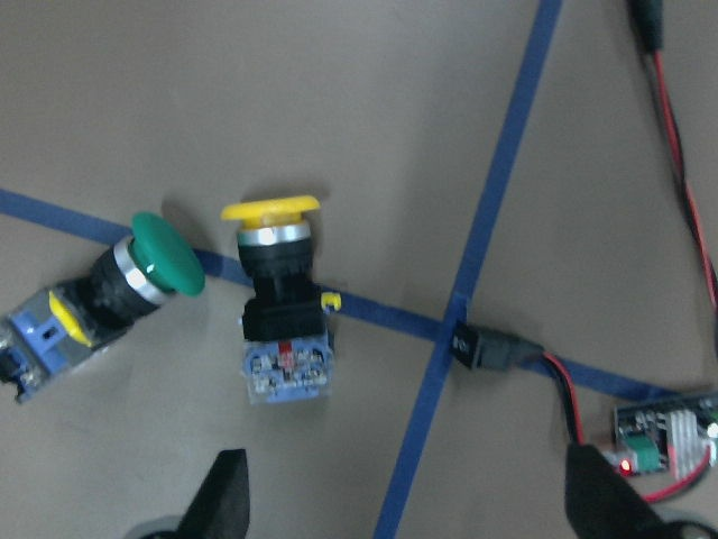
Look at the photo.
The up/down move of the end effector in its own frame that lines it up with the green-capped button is 6 cm up.
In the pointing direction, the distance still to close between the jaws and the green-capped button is 4 cm.
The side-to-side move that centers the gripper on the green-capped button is 9 cm to the left.
